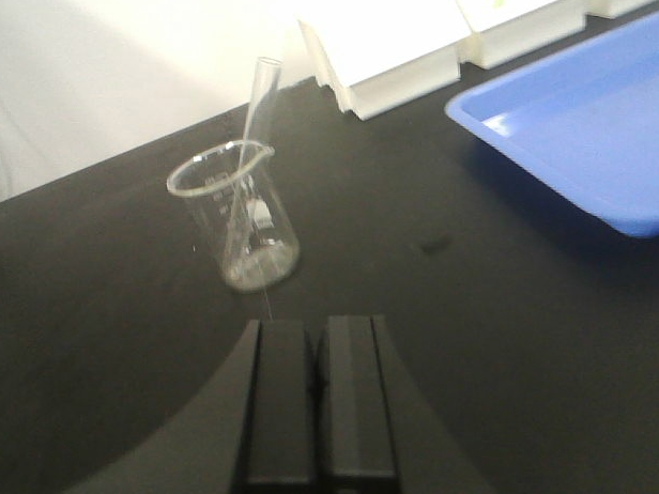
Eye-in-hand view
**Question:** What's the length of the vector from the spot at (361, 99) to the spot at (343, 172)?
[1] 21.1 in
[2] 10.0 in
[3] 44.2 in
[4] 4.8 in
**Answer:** [4]

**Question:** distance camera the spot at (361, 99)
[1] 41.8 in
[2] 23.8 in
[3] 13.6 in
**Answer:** [2]

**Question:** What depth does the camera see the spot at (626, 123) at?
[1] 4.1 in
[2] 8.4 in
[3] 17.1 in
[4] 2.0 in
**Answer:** [3]

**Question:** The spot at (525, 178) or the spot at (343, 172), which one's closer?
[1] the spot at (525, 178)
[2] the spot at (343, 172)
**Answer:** [1]

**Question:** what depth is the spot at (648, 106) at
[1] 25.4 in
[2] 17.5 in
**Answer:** [2]

